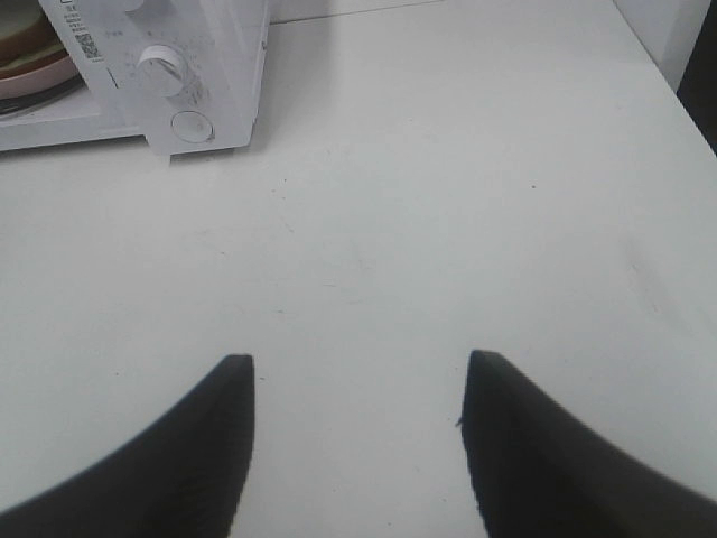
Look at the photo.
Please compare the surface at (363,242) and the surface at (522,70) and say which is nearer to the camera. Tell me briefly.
It's the surface at (363,242).

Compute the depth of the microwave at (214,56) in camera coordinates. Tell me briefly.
45.4 cm from the camera.

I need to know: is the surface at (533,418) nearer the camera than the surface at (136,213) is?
yes

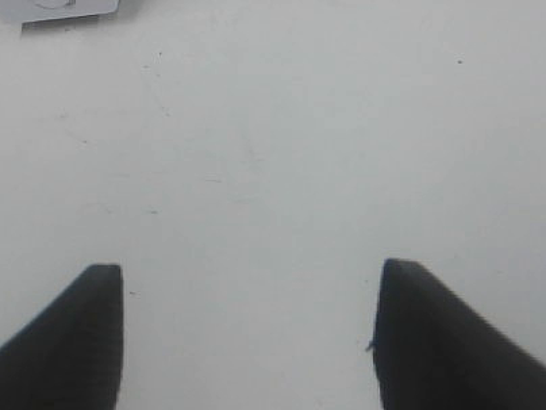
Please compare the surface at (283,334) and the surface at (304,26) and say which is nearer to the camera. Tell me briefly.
It's the surface at (283,334).

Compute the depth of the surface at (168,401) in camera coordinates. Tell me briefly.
36.2 cm from the camera.

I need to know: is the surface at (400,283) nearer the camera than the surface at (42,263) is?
yes

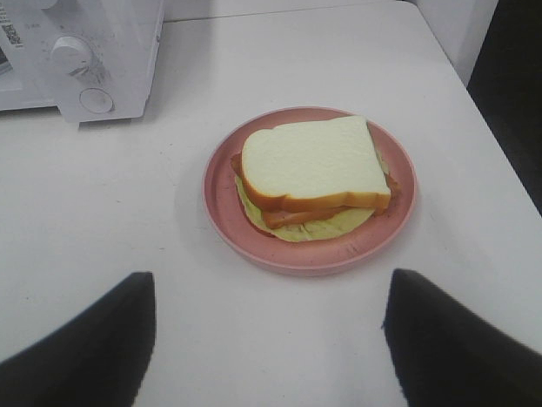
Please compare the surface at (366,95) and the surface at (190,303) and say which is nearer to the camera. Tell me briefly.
It's the surface at (190,303).

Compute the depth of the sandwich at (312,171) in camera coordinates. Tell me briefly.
40.1 cm from the camera.

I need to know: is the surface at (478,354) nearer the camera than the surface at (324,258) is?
yes

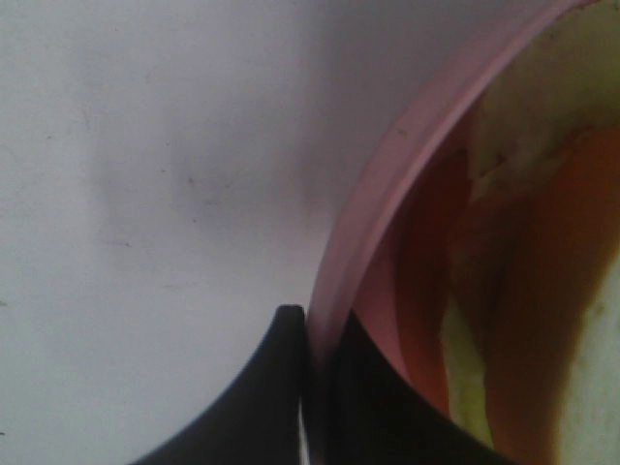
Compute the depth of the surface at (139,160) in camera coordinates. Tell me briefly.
15.5 cm from the camera.

